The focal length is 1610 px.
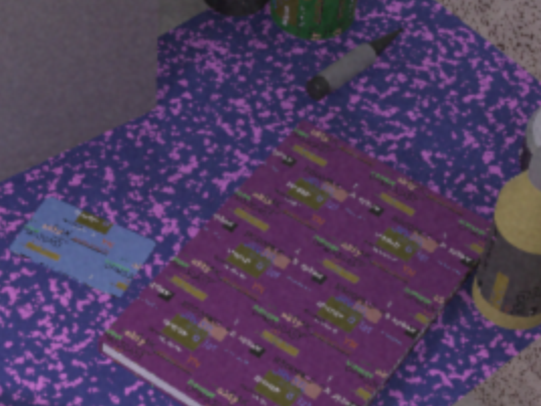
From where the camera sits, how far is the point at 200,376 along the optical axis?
101.3 cm

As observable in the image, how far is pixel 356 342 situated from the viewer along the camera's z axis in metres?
1.038

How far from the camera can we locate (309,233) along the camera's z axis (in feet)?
3.583

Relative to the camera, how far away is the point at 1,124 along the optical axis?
107.8 centimetres

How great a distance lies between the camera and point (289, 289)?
1061 millimetres
